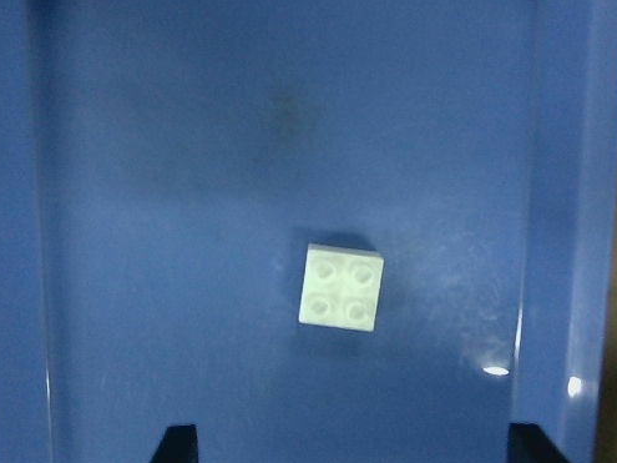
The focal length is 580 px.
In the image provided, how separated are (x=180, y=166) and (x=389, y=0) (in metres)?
0.117

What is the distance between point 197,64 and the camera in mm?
255

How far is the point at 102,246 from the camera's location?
268 millimetres

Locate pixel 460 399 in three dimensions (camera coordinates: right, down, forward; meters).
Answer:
(0.073, 0.081, 0.277)

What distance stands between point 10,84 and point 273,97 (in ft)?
0.365

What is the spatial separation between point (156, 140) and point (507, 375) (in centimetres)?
19.7

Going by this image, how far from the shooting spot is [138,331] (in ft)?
0.896

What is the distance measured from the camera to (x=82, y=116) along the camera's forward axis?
259 millimetres

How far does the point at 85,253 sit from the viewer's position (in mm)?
268

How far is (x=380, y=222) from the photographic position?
265mm

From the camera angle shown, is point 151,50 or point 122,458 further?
point 122,458

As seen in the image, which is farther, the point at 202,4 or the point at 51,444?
the point at 51,444

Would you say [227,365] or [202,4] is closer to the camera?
[202,4]

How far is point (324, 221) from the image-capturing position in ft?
0.869

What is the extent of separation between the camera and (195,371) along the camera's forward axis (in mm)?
276

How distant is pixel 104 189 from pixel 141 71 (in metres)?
0.055

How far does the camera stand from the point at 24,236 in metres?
0.256

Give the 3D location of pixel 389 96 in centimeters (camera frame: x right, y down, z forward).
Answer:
(3.6, -6.0, 25.6)

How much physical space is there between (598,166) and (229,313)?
0.171m

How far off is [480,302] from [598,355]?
0.054 meters

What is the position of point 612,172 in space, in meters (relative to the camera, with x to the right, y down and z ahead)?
(0.121, -0.023, 0.230)
